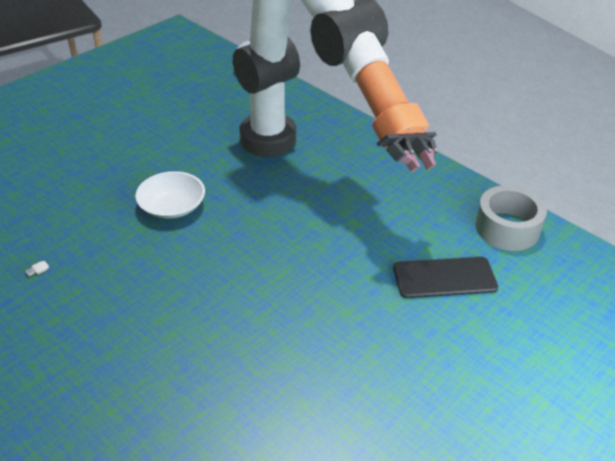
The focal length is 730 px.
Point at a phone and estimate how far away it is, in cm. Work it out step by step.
Position in the image: (445, 277)
Opposite edges: (396, 280), (493, 273)
Size in pixels = sqrt((493 - 396)^2 + (280 - 273)^2) = 97 px
Actual size ≈ 14.7 cm
Depth = focal length * actual size / size in pixels = 730 * 14.7 / 97 = 110.6 cm
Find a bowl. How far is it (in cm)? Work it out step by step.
Position in the image: (170, 194)
Opposite edges: (136, 194), (203, 194)
Size in pixels = 203 - 136 = 67 px
Actual size ≈ 10.8 cm
Depth = focal length * actual size / size in pixels = 730 * 10.8 / 67 = 117.7 cm
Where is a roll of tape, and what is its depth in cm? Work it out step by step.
Position in the image: (514, 206)
Opposite edges: (479, 210), (542, 226)
Size in pixels = sqrt((542 - 479)^2 + (226 - 210)^2) = 65 px
Actual size ≈ 9.8 cm
Depth = focal length * actual size / size in pixels = 730 * 9.8 / 65 = 110.1 cm
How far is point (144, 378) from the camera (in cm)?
95.7
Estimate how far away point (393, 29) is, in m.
3.560
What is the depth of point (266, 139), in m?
1.294
